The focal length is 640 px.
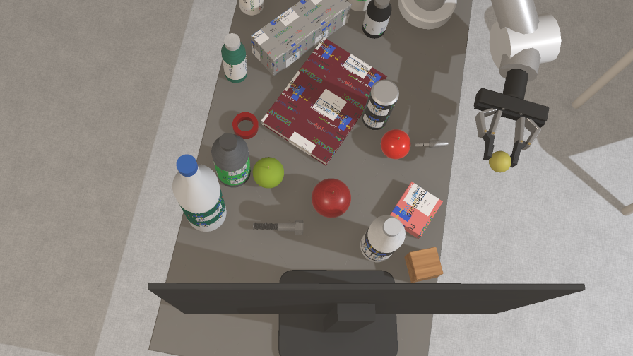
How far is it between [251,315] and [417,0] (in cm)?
73.2

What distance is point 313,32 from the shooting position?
1.281 m

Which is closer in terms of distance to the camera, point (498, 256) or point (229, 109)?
point (229, 109)

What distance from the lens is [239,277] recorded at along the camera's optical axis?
1.198 metres

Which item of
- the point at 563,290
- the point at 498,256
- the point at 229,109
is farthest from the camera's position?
the point at 498,256

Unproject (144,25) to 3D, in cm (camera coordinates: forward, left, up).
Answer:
(208.6, 56.5, 50.2)

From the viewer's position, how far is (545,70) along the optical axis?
213.4 centimetres

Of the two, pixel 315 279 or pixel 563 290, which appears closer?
pixel 563 290

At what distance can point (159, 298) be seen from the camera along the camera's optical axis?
1834 millimetres

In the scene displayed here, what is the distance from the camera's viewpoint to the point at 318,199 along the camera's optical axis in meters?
1.190

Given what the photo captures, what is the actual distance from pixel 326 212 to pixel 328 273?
116 mm

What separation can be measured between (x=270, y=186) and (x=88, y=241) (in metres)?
0.890

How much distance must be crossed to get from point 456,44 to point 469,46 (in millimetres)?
811

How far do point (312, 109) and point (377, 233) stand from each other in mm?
323

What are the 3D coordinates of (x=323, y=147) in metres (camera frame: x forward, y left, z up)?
(1.267, -0.015, 0.061)

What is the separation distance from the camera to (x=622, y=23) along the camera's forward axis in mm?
2208

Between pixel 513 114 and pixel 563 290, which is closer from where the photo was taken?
pixel 563 290

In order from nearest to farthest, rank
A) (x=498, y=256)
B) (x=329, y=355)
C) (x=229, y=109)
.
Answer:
1. (x=329, y=355)
2. (x=229, y=109)
3. (x=498, y=256)

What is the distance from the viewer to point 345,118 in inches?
50.72

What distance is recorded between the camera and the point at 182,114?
6.573ft

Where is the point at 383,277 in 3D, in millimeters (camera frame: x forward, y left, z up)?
(1205, -127, -190)

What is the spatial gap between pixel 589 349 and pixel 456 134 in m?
0.757

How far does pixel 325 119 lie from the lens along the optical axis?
128.5cm
